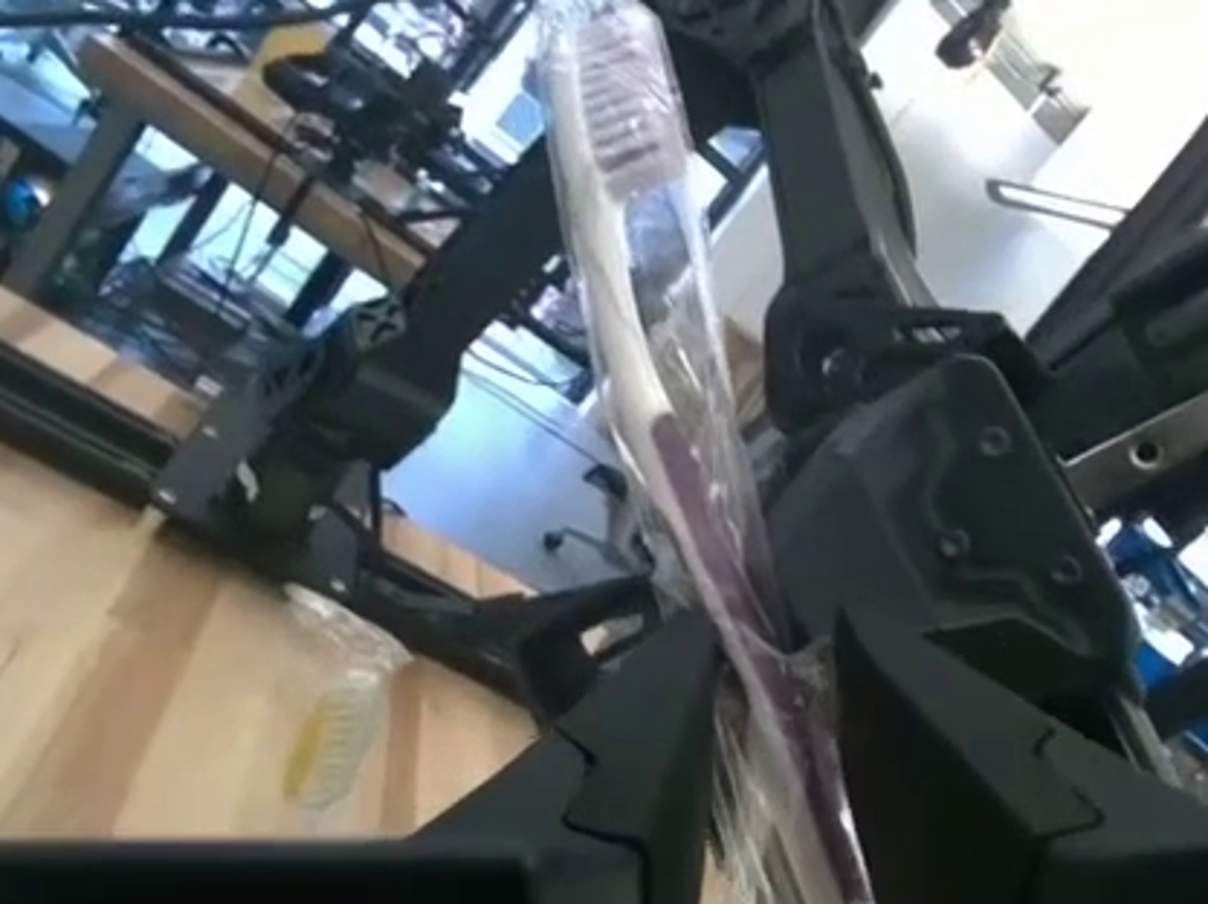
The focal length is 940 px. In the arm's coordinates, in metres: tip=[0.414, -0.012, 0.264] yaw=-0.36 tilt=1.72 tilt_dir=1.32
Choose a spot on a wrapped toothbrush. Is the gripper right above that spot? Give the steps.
Wrapped toothbrush: pixel (760, 711)
Spot straight below the gripper: below the image
Gap right in the image ≈ 0.005 m
Gap up in the image ≈ 0.005 m
Image right, in the arm's axes = (cos(yaw), sin(yaw)) = (cos(-0.36), sin(-0.36)) = (0.936, -0.352)
Image up, in the arm's axes = (-sin(yaw), cos(yaw)) = (0.352, 0.936)
Move = gap right * image right + gap up * image up = 0.005 * (0.936, -0.352) + 0.005 * (0.352, 0.936) = (0.006, 0.003) m
New position = tip + move = (0.414, -0.012) + (0.006, 0.003) = (0.420, -0.009) m
Distance to move = sqrt(0.006^2 + 0.003^2) = 0.007 m
Lined up (within 0.02 m)? 0.007 < 0.02, so yes
